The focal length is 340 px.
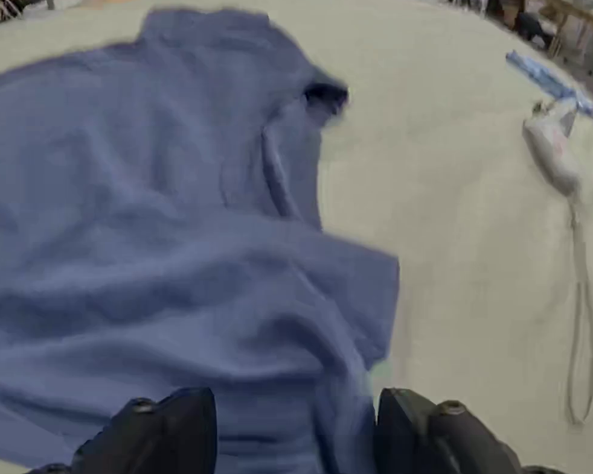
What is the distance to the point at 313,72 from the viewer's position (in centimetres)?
28.3

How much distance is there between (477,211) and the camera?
8.50 inches

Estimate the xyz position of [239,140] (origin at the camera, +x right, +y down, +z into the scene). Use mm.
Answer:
(-41, -70, 239)

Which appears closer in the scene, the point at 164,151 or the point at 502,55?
the point at 164,151

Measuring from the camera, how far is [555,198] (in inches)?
9.27

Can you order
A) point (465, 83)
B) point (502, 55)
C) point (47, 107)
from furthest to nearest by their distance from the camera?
point (502, 55) → point (465, 83) → point (47, 107)

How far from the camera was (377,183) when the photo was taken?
226 mm

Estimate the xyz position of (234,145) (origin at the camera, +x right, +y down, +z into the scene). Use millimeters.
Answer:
(-44, -66, 237)

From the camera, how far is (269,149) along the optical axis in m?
0.224

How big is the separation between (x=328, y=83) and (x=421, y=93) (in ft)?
0.393

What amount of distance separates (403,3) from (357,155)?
0.716 meters

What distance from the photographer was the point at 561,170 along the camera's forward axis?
0.236 meters

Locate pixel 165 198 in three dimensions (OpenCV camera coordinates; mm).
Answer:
(-82, -24, 204)

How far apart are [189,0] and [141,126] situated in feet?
1.827

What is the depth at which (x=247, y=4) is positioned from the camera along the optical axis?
55.7cm

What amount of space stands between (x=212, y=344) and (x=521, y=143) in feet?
1.067

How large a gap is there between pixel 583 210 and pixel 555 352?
0.515 feet

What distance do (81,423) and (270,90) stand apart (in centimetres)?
28.1

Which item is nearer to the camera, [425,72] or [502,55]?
[425,72]

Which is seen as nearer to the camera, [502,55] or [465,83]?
[465,83]

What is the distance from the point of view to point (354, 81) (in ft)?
1.078

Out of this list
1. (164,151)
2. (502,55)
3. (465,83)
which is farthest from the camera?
(502,55)

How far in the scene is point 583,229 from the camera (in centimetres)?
21.4
